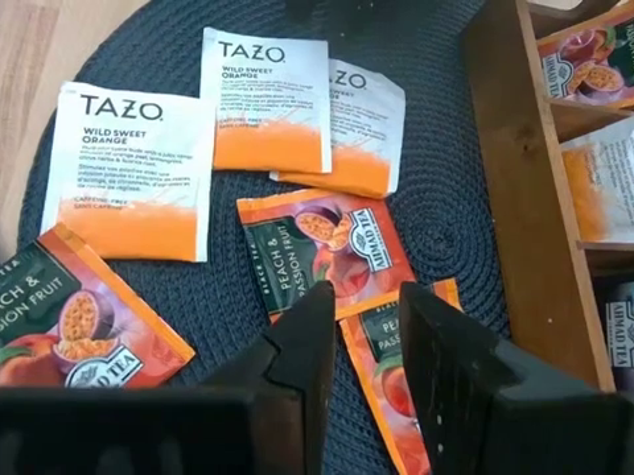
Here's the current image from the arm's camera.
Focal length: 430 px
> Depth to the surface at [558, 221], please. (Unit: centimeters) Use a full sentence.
The distance between the lens and the surface at [558, 221] is 20.0 centimeters.
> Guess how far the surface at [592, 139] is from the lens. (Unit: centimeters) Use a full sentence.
The surface at [592, 139] appears at a camera distance of 23.8 centimeters.
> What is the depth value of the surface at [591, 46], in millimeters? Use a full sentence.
Relative to the camera, the surface at [591, 46] sits at a depth of 253 millimeters.
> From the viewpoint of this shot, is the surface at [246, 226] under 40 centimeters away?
yes
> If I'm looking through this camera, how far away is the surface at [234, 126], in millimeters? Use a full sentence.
Along the camera's viewing axis, the surface at [234, 126] is 211 millimeters out.
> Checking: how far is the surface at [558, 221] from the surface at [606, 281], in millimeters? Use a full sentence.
From the surface at [558, 221] to the surface at [606, 281] it is 59 millimeters.
